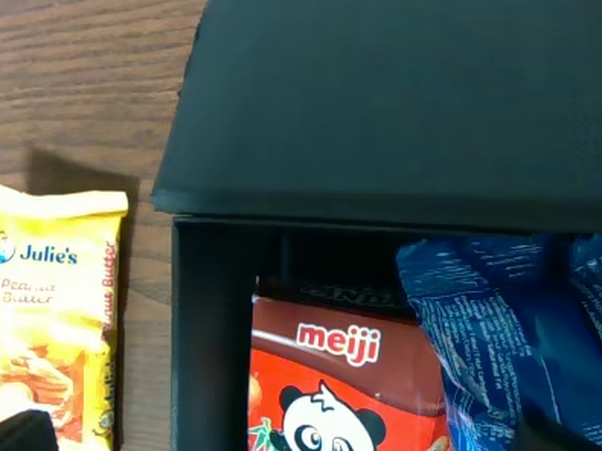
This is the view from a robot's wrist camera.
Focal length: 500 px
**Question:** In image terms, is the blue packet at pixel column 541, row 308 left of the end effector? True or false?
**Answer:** False.

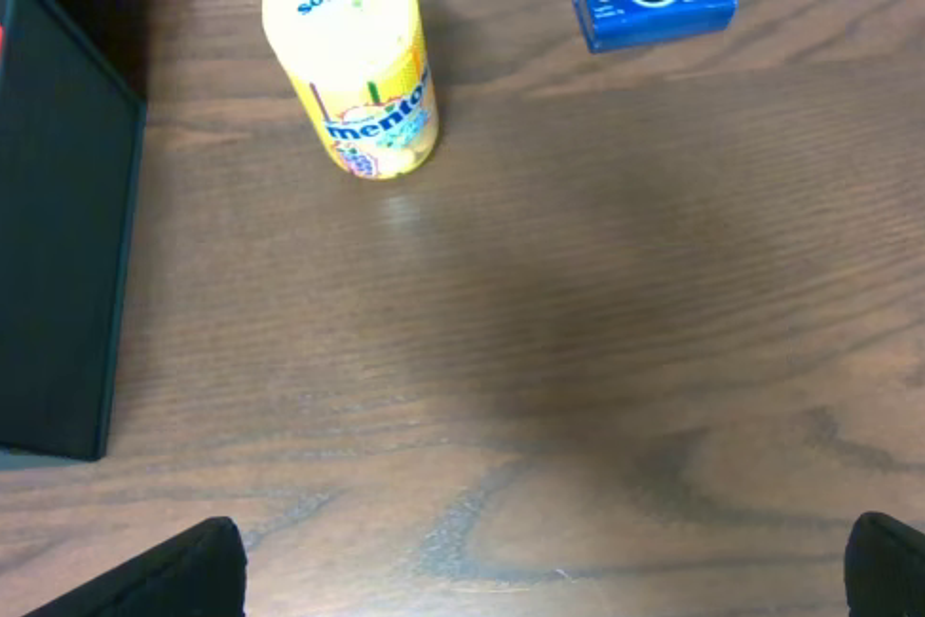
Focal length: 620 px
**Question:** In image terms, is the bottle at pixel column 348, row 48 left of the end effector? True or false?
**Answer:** True.

